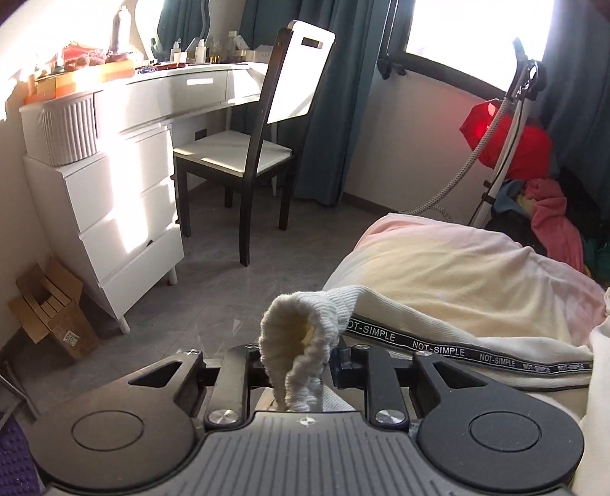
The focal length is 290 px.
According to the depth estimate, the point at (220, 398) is 6.9 cm from the camera.
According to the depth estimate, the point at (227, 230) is 132.3 cm from the camera.
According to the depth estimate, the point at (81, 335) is 69.3 cm from the camera.
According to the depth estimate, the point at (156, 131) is 61.7 cm from the camera.
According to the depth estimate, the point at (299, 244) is 132.1 cm from the camera.
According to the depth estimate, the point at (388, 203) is 153.6 cm from the camera.
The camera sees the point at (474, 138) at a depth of 92.8 cm.
